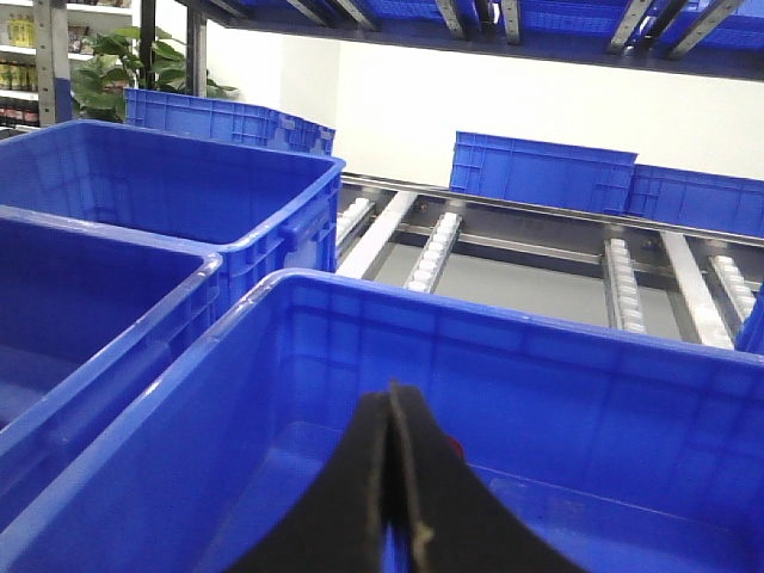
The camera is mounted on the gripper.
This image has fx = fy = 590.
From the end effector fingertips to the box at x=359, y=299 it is 15 in.
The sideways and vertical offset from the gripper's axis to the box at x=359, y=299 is 1 in to the left and 5 in down.
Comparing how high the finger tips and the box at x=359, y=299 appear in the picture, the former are lower.
